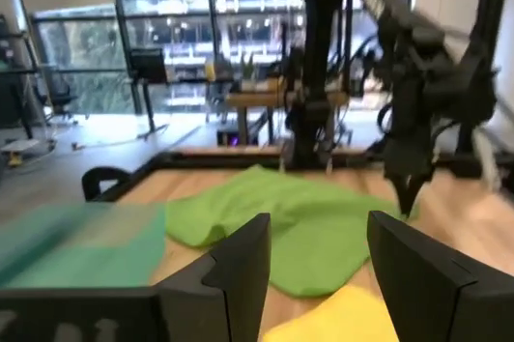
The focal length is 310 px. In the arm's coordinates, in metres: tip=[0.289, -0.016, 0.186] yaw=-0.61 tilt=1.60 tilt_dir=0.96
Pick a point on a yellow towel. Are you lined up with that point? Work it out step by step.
Yellow towel: pixel (349, 313)
Spot straight below the gripper: below the image
Error right in the image ≈ 0.049 m
Error up in the image ≈ 0.160 m
Image right, in the arm's axes = (cos(yaw), sin(yaw)) = (cos(-0.61), sin(-0.61)) = (0.820, -0.573)
Image up, in the arm's axes = (-sin(yaw), cos(yaw)) = (0.573, 0.820)
Move = error right × image right + error up × image up = 0.049 × (0.820, -0.573) + 0.160 × (0.573, 0.820) = (0.132, 0.103) m
Target = tip + move = (0.289, -0.016) + (0.132, 0.103) = (0.421, 0.087) m
Distance to move = √(0.132² + 0.103²) = 0.167 m
Lined up (within 0.02 m)? 0.167 ≥ 0.02, so no
